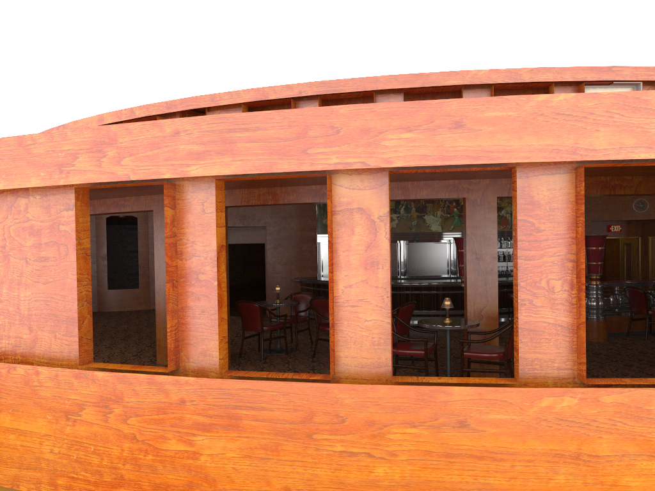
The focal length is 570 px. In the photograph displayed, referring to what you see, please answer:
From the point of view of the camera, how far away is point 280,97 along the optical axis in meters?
6.86

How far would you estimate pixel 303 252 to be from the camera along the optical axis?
15.5 metres

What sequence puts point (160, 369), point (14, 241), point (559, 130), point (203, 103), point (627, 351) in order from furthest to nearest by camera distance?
point (627, 351) > point (203, 103) > point (14, 241) > point (160, 369) > point (559, 130)

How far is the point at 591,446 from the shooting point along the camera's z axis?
3.67 m

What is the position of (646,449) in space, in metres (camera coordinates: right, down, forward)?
(2.05, 1.26, 3.64)

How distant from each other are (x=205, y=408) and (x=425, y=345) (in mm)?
2514

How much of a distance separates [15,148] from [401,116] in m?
3.20

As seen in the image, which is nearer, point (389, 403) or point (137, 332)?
point (389, 403)

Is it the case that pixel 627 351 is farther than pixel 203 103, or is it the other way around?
pixel 627 351

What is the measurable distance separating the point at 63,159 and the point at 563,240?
12.5 feet

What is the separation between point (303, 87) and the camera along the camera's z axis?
6.77 meters

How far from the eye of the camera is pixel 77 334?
4.76 m

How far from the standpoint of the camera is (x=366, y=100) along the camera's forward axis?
23.5 ft

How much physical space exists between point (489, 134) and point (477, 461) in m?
2.15

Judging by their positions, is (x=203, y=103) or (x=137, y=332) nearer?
(x=203, y=103)

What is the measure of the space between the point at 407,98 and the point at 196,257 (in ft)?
12.7

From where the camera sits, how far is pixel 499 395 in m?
3.72

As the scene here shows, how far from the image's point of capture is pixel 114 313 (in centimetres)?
1335

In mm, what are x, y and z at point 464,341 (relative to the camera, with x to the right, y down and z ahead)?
(1365, 877, 5667)

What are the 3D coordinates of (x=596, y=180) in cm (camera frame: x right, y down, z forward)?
(297, -80, 626)

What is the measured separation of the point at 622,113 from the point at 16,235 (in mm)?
4894

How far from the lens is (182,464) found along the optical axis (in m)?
4.20

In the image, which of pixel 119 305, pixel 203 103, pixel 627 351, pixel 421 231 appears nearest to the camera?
pixel 203 103
